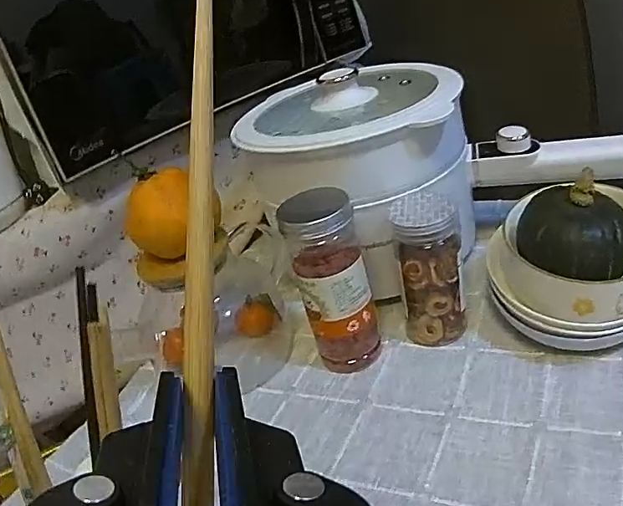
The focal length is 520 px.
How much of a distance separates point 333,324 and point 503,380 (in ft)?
0.479

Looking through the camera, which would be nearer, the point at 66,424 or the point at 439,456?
the point at 439,456

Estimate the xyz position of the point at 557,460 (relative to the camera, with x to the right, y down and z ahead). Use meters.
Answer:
(0.176, 0.137, 0.306)

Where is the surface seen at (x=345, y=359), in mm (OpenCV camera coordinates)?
(30, 88, 427)

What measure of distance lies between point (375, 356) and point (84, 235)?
0.380 meters

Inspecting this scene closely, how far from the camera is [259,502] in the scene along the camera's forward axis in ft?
0.246

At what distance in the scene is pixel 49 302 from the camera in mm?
597

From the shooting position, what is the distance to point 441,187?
0.440 metres

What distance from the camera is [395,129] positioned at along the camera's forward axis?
392 mm

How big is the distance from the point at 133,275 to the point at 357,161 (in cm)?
37.5

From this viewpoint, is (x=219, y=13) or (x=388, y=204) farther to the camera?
(x=219, y=13)

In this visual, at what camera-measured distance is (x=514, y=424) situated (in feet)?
1.122

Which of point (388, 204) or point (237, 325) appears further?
point (237, 325)

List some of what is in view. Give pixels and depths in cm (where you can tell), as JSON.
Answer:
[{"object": "single bamboo chopstick", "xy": [197, 246]}, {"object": "checked counter", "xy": [543, 463], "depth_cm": 30.8}]

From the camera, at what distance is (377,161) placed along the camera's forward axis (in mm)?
409

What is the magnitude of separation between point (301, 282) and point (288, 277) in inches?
4.84

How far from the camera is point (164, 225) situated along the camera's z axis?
0.383 metres

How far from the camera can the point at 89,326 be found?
192 millimetres
